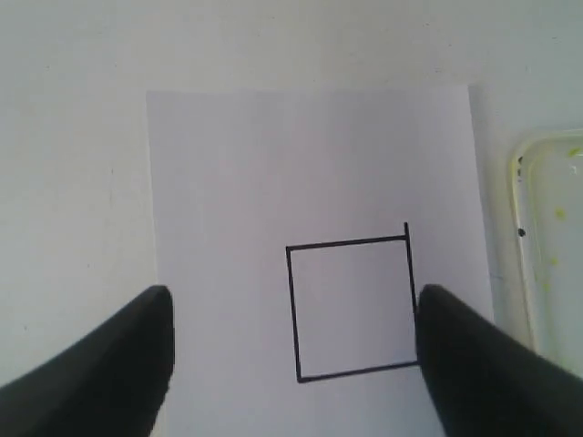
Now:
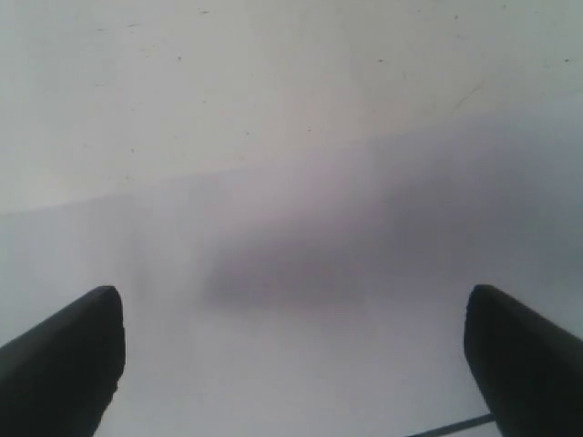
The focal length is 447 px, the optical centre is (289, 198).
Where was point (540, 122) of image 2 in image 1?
[424, 101]
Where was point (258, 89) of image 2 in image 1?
[291, 59]
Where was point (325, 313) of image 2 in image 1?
[309, 175]
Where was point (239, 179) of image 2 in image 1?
[275, 101]
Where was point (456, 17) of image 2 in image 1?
[389, 44]
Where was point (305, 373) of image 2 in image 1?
[295, 204]
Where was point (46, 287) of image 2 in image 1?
[172, 134]
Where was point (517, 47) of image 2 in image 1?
[416, 64]
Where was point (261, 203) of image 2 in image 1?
[284, 115]
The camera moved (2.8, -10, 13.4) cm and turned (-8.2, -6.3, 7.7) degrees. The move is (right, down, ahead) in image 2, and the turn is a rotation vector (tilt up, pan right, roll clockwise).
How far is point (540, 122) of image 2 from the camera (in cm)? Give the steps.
Same point in image 1: (424, 101)
Lens distortion: small
Without the rotation = (424, 101) rotated by (8.2, 6.3, -7.7) degrees = (467, 3)
Shift in y = 3 - 122 = -119 px
Pixels from centre = 3 - 198 = -195 px
Depth = (focal length × move down - pixels from centre × move ahead) / shift = (447 × (-10) - (-195) × 13.4) / (-119) = (-4470 - (-2613)) / (-119) = -1857 / (-119) = 15.6 cm
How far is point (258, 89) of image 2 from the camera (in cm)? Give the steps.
Same point in image 1: (291, 59)
Lens distortion: small
Without the rotation = (291, 59) rotated by (8.2, 6.3, -7.7) degrees = (317, -18)
Shift in y = -18 - 89 = -107 px
Pixels from centre = -18 - 198 = -216 px
Depth = (focal length × move down - pixels from centre × move ahead) / shift = (447 × (-10) - (-216) × 13.4) / (-107) = (-4470 - (-2894.4)) / (-107) = -1575.6 / (-107) = 14.7 cm
